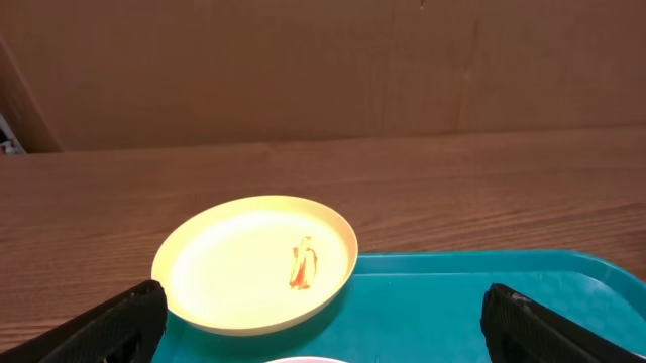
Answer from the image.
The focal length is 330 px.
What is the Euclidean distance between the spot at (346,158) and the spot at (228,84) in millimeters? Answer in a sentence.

The spot at (346,158) and the spot at (228,84) sit about 244mm from each other.

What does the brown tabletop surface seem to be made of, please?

It seems to be made of wood, or a material with a wood-grain finish.

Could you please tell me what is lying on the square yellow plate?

The pale yellow plate is actually round, and a small orange-and-white piece is lying on it.

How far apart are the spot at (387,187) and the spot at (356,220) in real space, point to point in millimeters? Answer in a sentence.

distance from the spot at (387,187) to the spot at (356,220) is roughly 92mm

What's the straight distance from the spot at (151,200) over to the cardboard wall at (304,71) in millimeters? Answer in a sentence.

Between the spot at (151,200) and the cardboard wall at (304,71), the distance is 315mm.

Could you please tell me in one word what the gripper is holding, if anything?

Nothing

